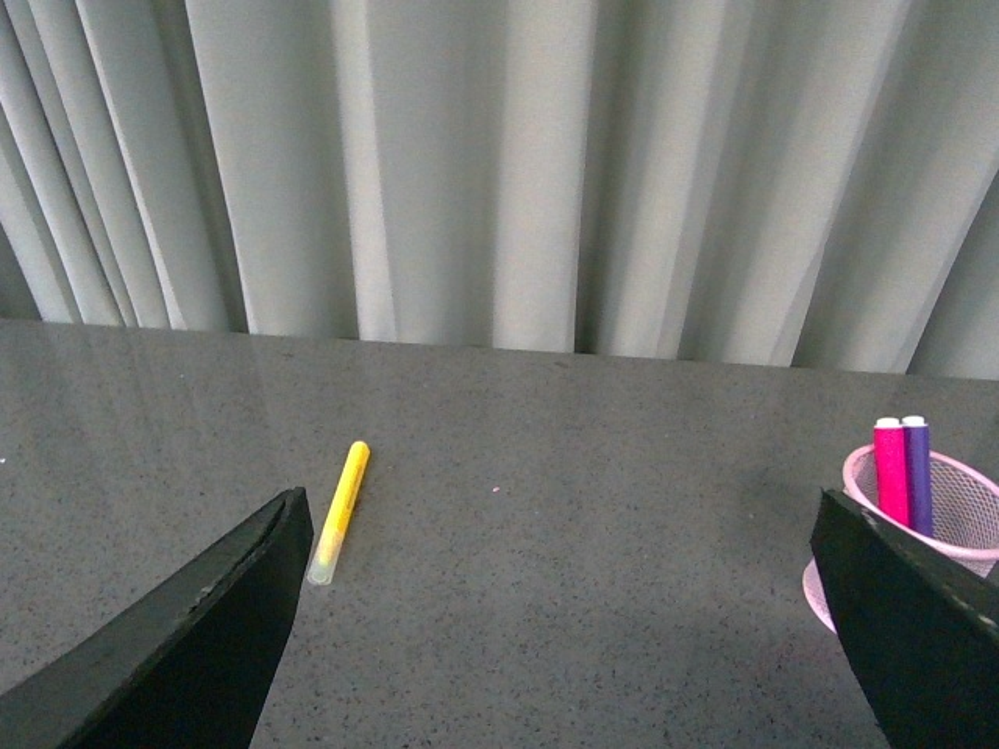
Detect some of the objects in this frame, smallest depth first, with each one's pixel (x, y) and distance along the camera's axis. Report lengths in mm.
1. pink marker: [888, 433], 364 mm
2. purple marker: [917, 439], 366 mm
3. pink mesh cup: [965, 501], 380 mm
4. yellow marker: [322, 568], 407 mm
5. gray curtain: [803, 183], 570 mm

